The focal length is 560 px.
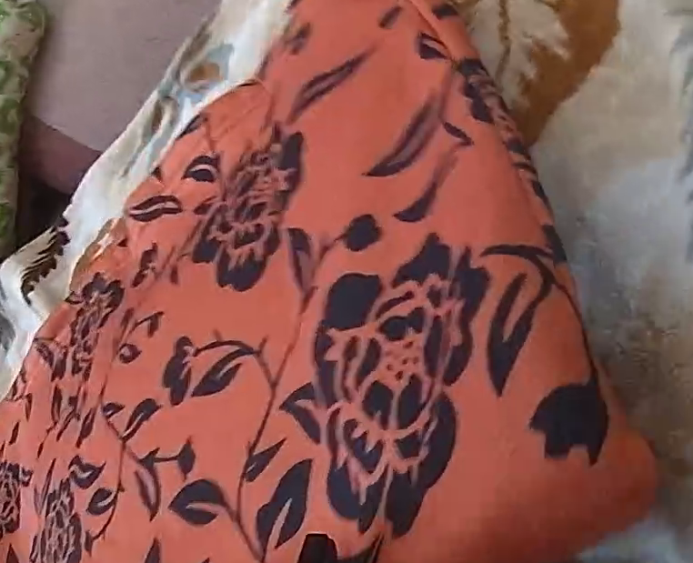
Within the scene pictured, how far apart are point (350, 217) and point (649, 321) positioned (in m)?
0.081

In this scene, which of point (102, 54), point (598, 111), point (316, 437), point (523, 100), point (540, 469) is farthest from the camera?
point (102, 54)

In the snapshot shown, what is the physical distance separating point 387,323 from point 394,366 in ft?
0.037

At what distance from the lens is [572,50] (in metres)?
0.181

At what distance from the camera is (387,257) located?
0.137 meters

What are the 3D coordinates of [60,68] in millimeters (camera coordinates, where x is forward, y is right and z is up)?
(501, -295, 235)

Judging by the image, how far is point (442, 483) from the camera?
0.101 metres

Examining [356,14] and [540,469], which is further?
[356,14]

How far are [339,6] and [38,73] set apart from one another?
457 mm

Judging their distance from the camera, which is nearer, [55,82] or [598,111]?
[598,111]

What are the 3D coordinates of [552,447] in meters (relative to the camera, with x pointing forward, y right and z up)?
(0.089, 0.036, -0.028)

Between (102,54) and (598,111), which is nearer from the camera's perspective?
(598,111)

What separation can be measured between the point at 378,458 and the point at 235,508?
52 mm

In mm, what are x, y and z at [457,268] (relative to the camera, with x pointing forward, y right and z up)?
(120, 24, 3)

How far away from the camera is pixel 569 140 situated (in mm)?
163

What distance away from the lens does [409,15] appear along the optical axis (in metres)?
0.170

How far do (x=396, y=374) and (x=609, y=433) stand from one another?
4.9 cm

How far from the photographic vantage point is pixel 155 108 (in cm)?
46.2

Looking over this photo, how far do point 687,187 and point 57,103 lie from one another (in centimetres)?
58.9

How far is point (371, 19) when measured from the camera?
0.596ft

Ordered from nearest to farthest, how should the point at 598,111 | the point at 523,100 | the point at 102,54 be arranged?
the point at 598,111, the point at 523,100, the point at 102,54

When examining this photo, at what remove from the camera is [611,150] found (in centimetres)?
14.4

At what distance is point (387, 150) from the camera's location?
0.151 meters
